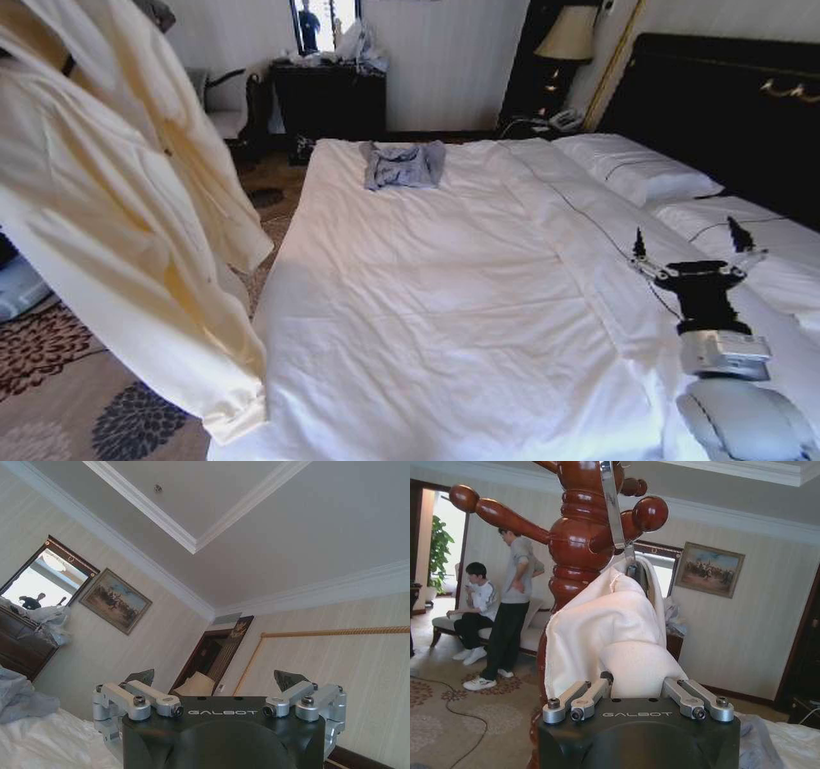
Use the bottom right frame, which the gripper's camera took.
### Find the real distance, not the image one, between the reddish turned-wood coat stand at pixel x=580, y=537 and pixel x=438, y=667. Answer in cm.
around 306.6 cm

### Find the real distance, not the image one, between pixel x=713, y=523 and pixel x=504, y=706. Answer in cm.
around 325.7 cm

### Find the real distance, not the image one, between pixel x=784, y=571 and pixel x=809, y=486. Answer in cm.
around 127.1 cm

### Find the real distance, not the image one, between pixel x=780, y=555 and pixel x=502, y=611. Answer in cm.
around 349.2 cm

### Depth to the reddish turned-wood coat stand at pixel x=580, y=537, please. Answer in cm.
around 30.6 cm

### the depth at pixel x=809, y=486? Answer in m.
around 2.300 m

